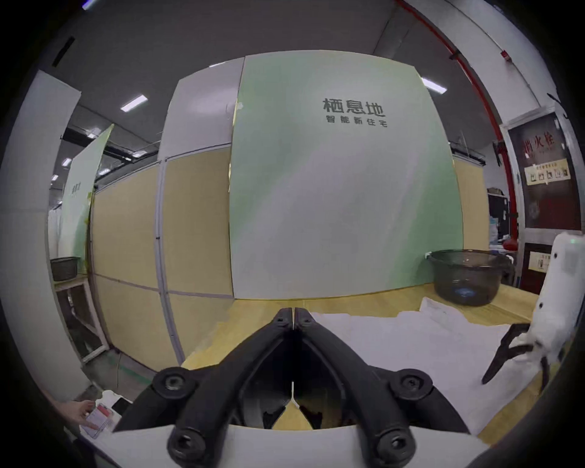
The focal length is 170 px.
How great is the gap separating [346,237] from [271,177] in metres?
0.38

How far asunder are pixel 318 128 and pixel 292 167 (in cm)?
21.9

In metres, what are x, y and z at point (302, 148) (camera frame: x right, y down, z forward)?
(0.040, -0.349, 0.650)

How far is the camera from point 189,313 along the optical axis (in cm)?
67.3

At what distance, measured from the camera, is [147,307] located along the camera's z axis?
2.270 ft

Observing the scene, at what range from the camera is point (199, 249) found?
669 millimetres

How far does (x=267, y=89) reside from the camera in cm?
65.7

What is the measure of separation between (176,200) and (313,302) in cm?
74.0

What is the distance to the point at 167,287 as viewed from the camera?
0.68 metres

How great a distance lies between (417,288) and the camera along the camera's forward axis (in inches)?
23.98

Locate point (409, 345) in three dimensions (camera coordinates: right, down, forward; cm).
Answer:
(26.1, 24.7, 27.9)

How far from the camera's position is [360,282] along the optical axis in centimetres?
64.1

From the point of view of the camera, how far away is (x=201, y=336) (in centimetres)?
67.1

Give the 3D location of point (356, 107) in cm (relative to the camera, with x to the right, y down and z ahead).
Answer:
(30.0, -60.5, 64.2)

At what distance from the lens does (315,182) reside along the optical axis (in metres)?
0.65

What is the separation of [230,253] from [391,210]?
26.57 inches

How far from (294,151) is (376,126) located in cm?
41.4

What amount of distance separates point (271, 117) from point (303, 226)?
509mm
